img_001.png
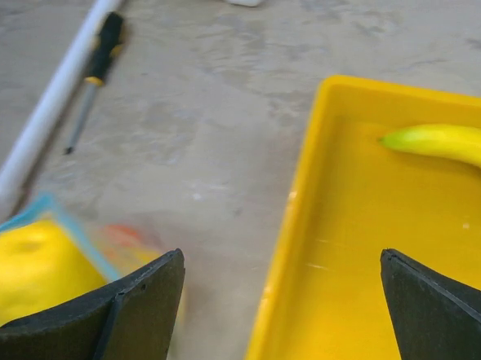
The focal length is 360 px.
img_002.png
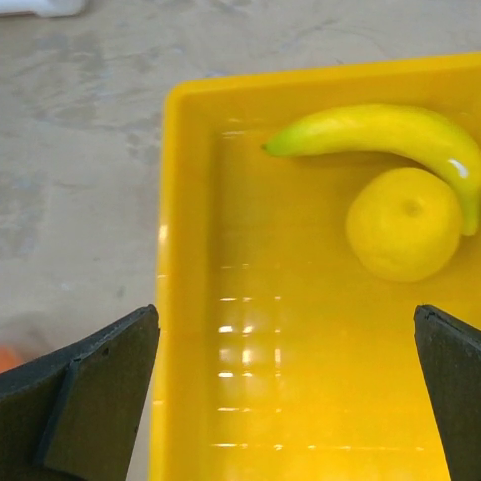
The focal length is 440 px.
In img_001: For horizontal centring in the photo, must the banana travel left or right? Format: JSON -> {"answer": "left"}
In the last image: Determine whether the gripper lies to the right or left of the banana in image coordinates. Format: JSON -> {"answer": "left"}
